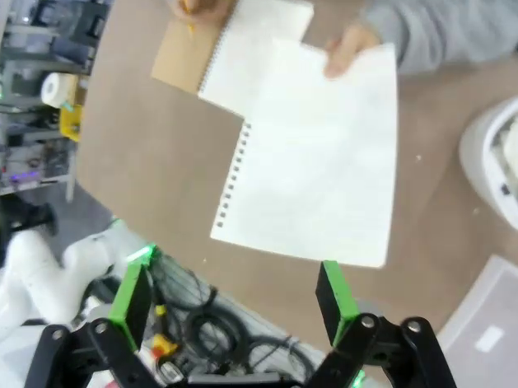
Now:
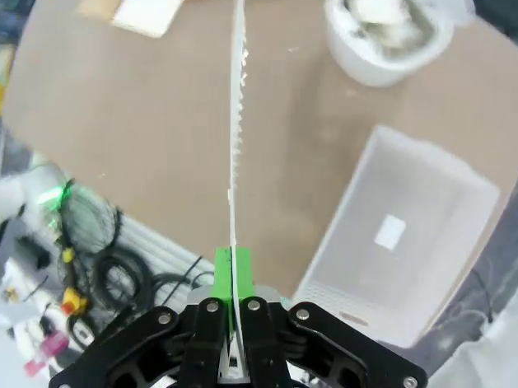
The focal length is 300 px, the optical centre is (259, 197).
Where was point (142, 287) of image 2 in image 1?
[238, 344]
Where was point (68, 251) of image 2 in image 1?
[161, 306]
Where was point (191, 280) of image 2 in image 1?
[289, 345]
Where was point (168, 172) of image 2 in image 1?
[280, 271]
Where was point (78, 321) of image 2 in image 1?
[167, 363]
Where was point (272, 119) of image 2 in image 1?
[396, 233]
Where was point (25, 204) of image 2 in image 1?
[112, 265]
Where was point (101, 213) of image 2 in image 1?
[197, 274]
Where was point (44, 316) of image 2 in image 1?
hidden
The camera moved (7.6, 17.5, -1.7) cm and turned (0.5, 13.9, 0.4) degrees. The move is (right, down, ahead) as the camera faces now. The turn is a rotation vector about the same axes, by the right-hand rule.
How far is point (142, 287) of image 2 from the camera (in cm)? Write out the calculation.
Match in image 1: (238, 344)
Lens distortion: too large to triangulate
Depth ≈ 73.2 cm
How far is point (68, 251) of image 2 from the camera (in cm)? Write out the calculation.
Match in image 1: (161, 306)
Lens distortion: too large to triangulate
Depth ≈ 72.3 cm
